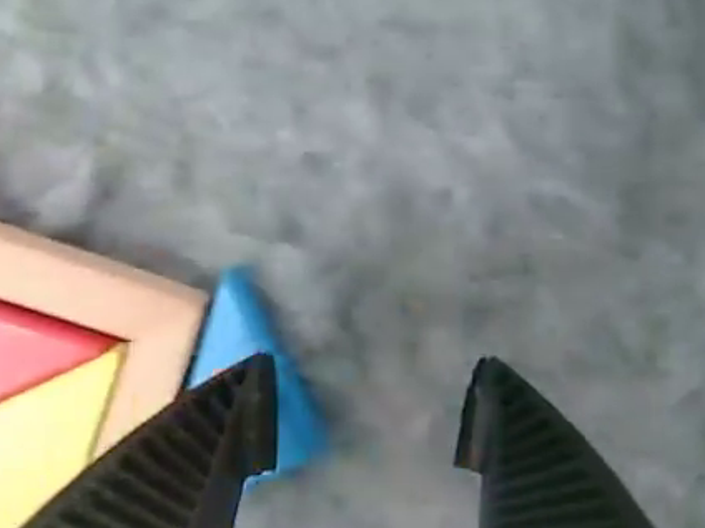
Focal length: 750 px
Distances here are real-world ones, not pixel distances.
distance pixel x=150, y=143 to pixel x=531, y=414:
7.4 centimetres.
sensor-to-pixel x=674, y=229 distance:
13.6 centimetres.
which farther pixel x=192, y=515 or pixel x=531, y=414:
Pixel x=531, y=414.
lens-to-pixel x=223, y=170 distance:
12.6 centimetres.
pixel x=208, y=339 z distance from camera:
12.3 centimetres.
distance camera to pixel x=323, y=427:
13.4 centimetres.
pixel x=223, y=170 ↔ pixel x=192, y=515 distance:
5.9 centimetres.
